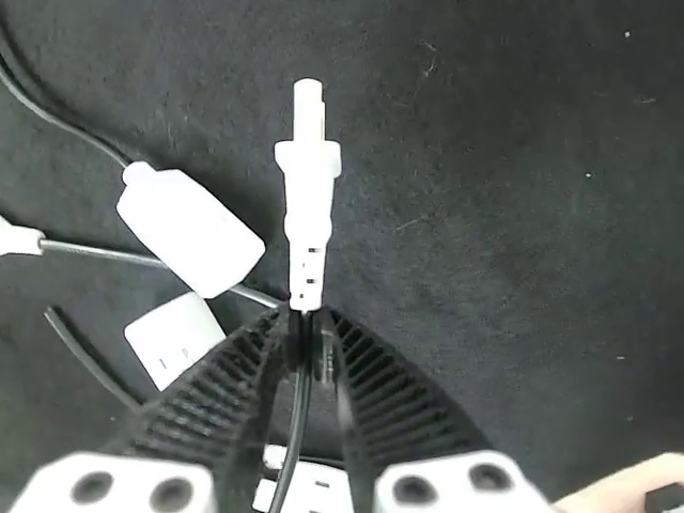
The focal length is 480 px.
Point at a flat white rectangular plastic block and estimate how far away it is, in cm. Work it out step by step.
Position in the image: (176, 340)
Opposite edges: (140, 360), (211, 315)
Span in pixels = √((211 − 140)² + (360 − 315)²) = 84 px
Actual span ≈ 3.6 cm
Distance from the camera = focal length × actual span ÷ span in pixels = 480 × 3.6 ÷ 84 = 20.6 cm
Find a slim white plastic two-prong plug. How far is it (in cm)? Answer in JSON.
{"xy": [308, 214], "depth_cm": 11.4}
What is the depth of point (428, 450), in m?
0.085
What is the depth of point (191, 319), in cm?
19.0
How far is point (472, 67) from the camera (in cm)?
15.2
